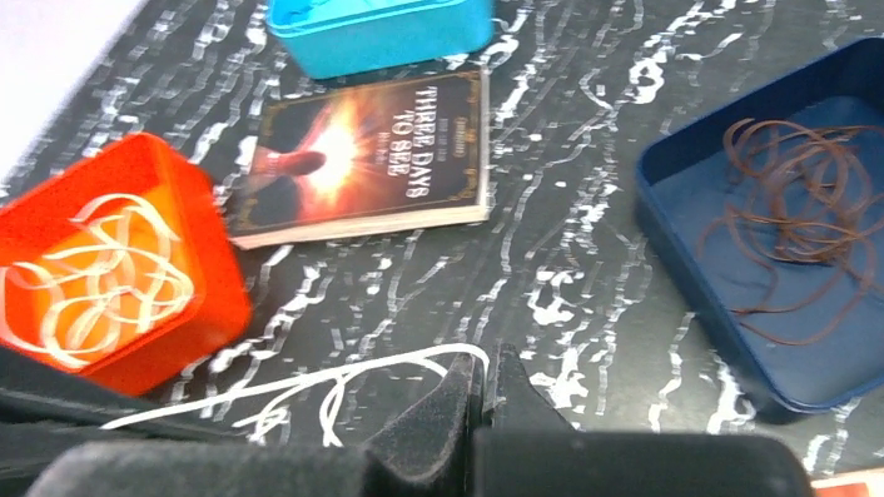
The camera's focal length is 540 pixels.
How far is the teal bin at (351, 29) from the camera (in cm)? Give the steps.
Physical size ≈ 18.5 cm
Edge pixels: (272, 31), (492, 31)
Size in the image = 492 - 272 = 220 px
Distance from the camera = focal length * physical size / size in the image = 540 * 18.5 / 220 = 45.4 cm
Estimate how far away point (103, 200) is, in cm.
47.4
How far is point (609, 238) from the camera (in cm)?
38.7
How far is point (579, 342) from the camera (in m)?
0.366
